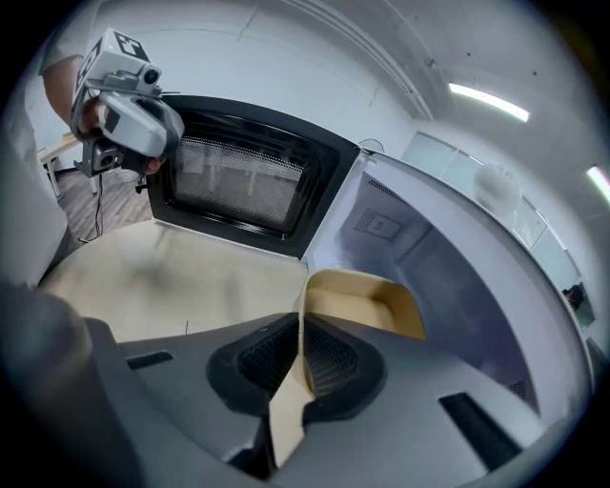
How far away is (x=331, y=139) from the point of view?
171 mm

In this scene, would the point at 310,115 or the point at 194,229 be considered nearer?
the point at 194,229

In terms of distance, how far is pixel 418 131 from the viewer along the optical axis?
8.009 feet

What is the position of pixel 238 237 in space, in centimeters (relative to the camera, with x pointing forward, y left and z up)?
(28.2, 13.6, 1.2)

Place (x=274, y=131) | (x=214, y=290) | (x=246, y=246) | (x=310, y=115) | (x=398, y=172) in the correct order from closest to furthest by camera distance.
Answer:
(x=398, y=172)
(x=274, y=131)
(x=214, y=290)
(x=246, y=246)
(x=310, y=115)

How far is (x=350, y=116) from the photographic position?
2.266 m

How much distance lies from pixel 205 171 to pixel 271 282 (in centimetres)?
23.3

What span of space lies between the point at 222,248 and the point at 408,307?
1.099 ft

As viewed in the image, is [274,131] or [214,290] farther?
[214,290]

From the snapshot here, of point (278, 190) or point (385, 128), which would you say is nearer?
point (278, 190)

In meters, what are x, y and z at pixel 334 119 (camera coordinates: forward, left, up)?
(2.282, -0.571, 2.427)

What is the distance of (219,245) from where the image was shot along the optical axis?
0.278 metres

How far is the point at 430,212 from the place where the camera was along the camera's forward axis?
9.4 centimetres

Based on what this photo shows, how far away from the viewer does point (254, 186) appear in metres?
0.230

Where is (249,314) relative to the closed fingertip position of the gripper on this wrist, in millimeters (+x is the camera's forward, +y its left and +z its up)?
(103, 82, -60)

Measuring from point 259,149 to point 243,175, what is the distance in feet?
0.176

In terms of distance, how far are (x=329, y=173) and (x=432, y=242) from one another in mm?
317

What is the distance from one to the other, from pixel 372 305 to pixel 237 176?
0.911 feet

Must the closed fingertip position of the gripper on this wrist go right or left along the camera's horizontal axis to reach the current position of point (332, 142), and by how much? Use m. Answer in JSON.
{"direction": "right", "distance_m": 0.045}

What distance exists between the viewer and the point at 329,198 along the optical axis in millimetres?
231

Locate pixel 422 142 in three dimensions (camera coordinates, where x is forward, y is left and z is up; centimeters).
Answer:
(242.0, -278.6, 239.5)

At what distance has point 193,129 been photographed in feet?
0.492

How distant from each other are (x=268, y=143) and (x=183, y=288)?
261mm

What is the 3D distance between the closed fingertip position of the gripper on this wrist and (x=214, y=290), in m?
0.180

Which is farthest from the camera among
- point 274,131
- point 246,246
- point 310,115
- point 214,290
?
point 310,115

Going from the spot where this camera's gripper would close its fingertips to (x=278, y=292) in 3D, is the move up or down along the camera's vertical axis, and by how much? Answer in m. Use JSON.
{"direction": "down", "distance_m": 0.037}

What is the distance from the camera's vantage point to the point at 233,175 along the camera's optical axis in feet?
0.701
